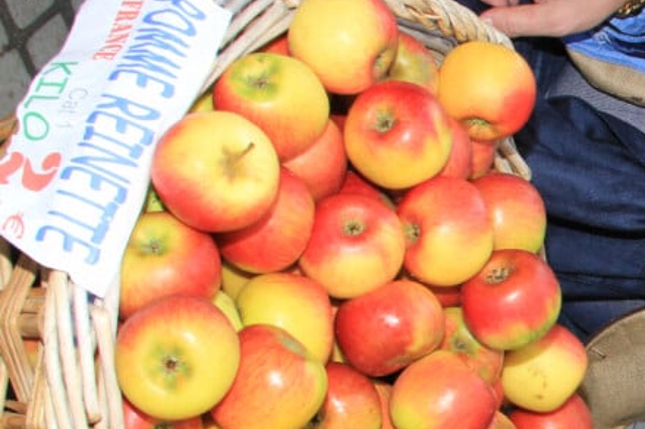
How far is the yellow apple near 345,37 located from the red and yellow apple near 216,170?
Straight line: 13cm.
Width of the red and yellow apple near 216,170 please.
I'd say 7cm.
How far away does the yellow apple near 345,37 sit from the point where this was shot?
97cm.
Please report the distance between the lens and the red and yellow apple near 216,170.
About 90cm from the camera.
